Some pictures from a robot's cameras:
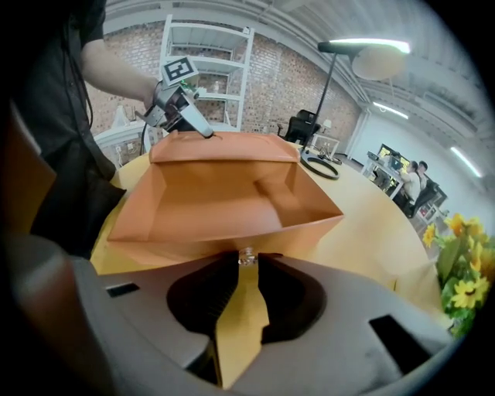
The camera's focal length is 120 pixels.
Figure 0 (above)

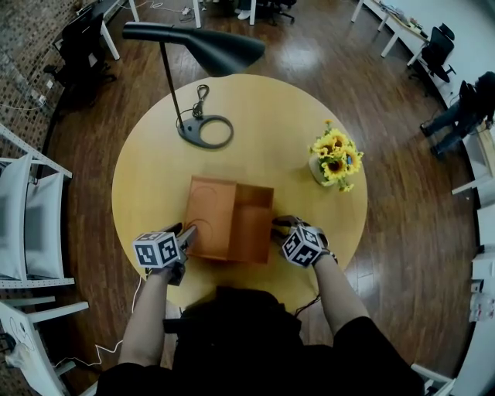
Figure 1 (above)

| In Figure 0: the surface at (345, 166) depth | 47.0 centimetres |
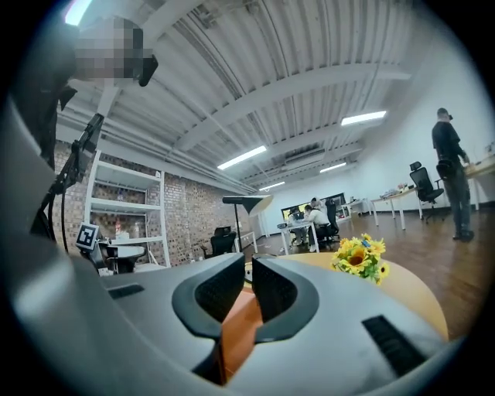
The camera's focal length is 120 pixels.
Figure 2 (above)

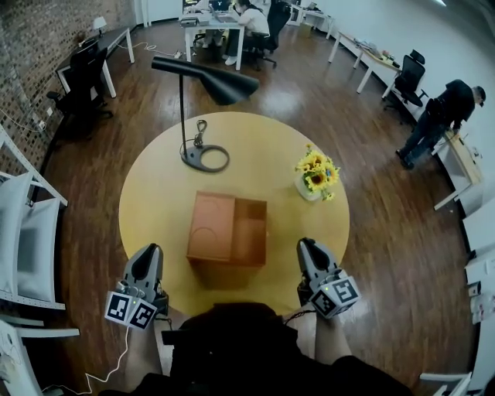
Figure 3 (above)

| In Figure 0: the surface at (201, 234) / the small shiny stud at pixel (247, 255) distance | 6.0 centimetres |
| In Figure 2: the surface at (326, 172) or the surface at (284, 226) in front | The surface at (284, 226) |
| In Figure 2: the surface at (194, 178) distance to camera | 286.0 centimetres |
